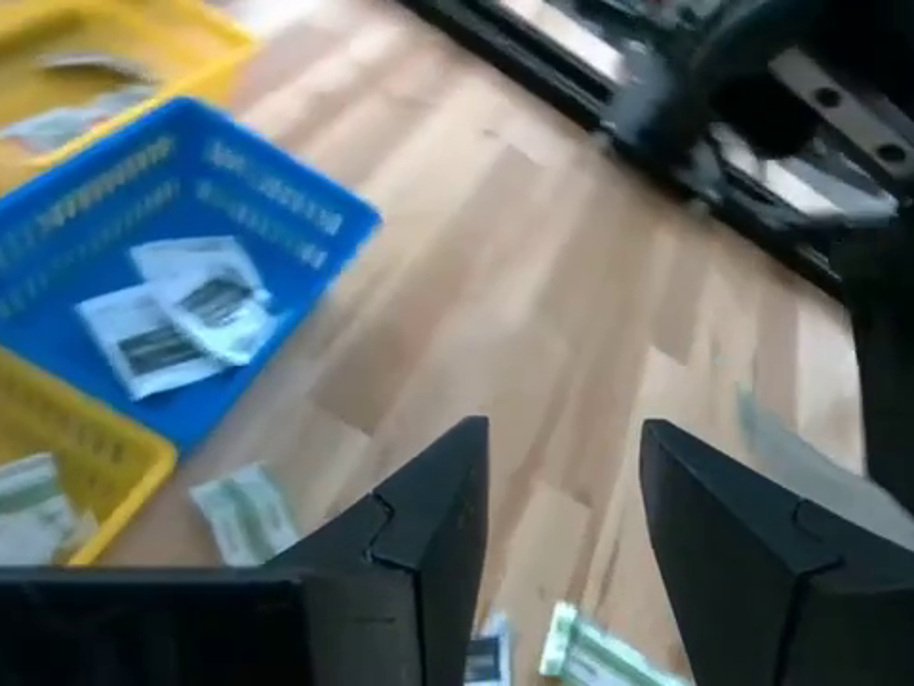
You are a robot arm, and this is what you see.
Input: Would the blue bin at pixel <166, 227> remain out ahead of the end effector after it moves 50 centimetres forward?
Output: no
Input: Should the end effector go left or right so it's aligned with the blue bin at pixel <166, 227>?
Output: left
